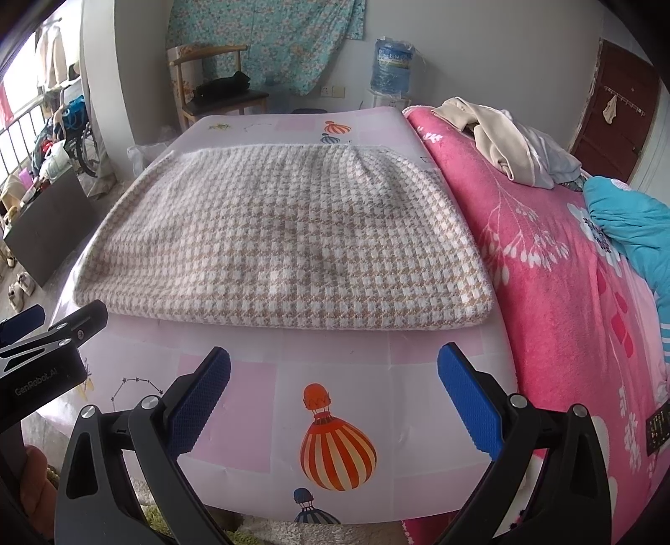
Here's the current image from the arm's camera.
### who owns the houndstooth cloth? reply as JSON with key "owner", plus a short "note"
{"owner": null, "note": "can't tell from the photo"}

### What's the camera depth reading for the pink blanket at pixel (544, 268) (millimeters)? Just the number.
246

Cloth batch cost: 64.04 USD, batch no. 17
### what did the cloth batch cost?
64.04 USD

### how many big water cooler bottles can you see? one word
One

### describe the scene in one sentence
A two-jaw gripper faces a folded brown-and-white houndstooth cloth on a pale printed surface, with a pink floral bed on the right and a chair and water bottle at the back.

